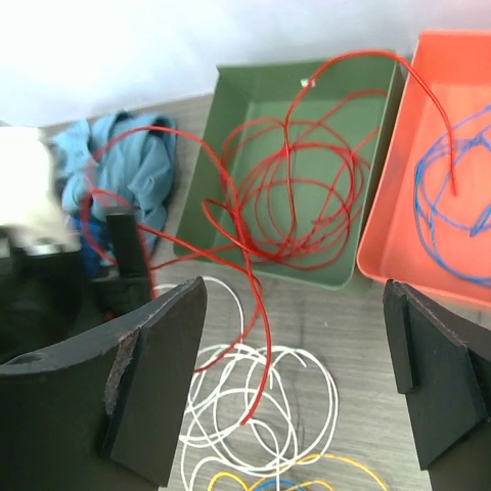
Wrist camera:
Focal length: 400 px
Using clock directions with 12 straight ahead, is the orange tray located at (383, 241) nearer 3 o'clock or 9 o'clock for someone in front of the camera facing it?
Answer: 9 o'clock
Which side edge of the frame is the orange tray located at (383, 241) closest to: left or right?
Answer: Right
